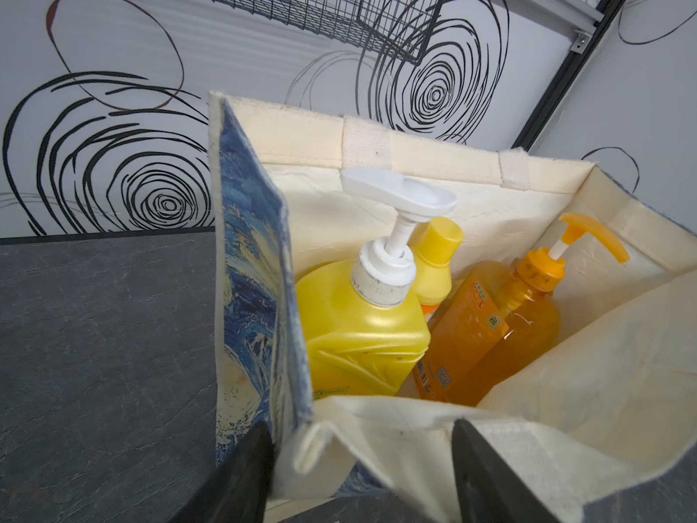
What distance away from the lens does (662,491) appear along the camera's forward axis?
1.218ft

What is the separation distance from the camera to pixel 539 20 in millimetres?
528

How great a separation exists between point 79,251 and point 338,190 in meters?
0.40

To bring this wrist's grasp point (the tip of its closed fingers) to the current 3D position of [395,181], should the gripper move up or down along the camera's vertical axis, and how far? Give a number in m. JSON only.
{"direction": "up", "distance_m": 0.086}

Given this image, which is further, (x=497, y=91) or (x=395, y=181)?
(x=497, y=91)

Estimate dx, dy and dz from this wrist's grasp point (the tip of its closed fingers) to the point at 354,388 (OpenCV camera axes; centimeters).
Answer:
(0.0, 2.6, 9.5)

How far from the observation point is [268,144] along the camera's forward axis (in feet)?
0.54

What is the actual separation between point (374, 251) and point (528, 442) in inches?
3.99

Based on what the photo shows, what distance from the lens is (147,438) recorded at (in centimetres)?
28.3

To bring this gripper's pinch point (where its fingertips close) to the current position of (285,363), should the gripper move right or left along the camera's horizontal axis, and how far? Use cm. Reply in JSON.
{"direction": "left", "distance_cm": 2.2}

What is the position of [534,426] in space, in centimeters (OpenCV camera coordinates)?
(7.5, 6.2, 11.4)

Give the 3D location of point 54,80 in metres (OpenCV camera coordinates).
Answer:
(-0.334, -0.192, 0.350)

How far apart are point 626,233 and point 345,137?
0.828 ft

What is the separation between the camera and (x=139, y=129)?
410 millimetres

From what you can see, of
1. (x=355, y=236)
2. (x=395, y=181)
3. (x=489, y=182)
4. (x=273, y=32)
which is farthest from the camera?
(x=273, y=32)

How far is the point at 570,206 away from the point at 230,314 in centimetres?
33.3

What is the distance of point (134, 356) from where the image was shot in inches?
12.99

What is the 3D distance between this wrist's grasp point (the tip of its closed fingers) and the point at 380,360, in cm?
8.0

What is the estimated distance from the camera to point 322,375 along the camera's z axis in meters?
0.18

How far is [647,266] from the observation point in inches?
9.02

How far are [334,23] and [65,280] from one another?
0.47 metres

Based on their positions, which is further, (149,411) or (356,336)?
(149,411)

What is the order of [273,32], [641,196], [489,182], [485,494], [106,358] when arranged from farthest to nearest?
1. [641,196]
2. [273,32]
3. [106,358]
4. [489,182]
5. [485,494]

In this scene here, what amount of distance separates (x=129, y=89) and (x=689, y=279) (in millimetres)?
593

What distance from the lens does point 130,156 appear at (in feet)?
1.39

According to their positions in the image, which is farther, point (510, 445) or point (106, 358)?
point (106, 358)

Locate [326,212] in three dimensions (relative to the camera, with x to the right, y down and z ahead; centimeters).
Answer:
(-1.5, -3.2, 20.5)
